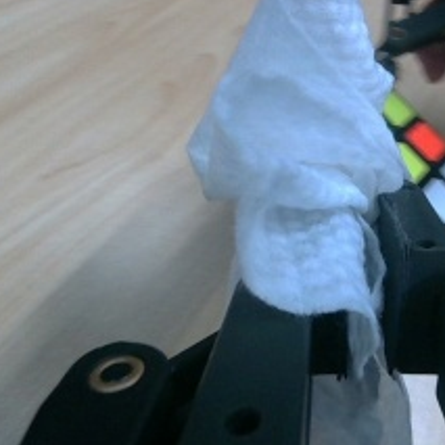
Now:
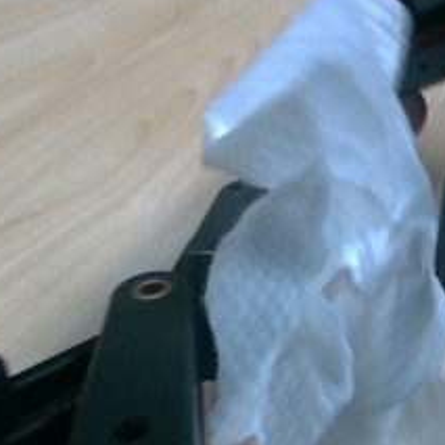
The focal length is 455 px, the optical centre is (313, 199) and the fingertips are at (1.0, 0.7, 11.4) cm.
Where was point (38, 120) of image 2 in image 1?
[69, 78]
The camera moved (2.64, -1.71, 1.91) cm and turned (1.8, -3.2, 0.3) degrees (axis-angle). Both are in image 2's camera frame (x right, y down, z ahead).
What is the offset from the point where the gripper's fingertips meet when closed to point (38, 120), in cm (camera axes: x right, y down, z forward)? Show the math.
Match in image 1: (69, 78)
Lens distortion: small
With the camera's turn undone = (69, 78) rotated by (-1.8, 3.2, -0.3) degrees = (102, 97)
Shift in x = 102 − 38 = 64 px
Pixels from centre = 102 − 313 = -211 px
Depth = (focal length × move right − pixels from centre × move ahead) ÷ shift = (455 × 2.64 − (-211) × 1.91) ÷ 64 = (1201.2 − (-403.01)) ÷ 64 = 1604.21 ÷ 64 = 25.1 cm
Right of the camera ≈ -15.4 cm
Down from the camera ≈ -4.4 cm
Offset = (right, down, depth) − fingertips = (-15.4, -4.4, 25.1) − (1.0, 0.7, 11.4) = (-16.4, -5.1, 13.7) cm
Between the fingers? no
